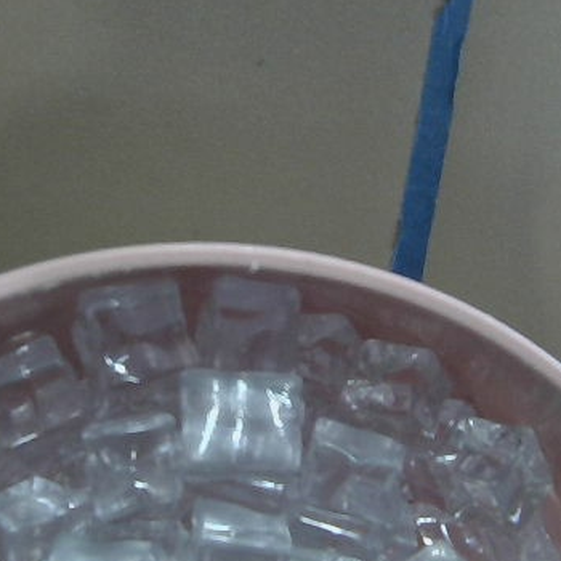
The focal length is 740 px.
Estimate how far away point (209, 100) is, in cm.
21.0
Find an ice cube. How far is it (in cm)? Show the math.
Location: (249, 316)
Edges: (200, 321), (296, 326)
Size in pixels = √((296 − 200)² + (326 − 321)²) = 96 px
Actual size ≈ 2.1 cm
Distance from the camera = focal length × actual size / size in pixels = 740 × 2.1 / 96 = 16.2 cm
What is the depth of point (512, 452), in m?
0.167
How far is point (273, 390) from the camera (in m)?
0.152
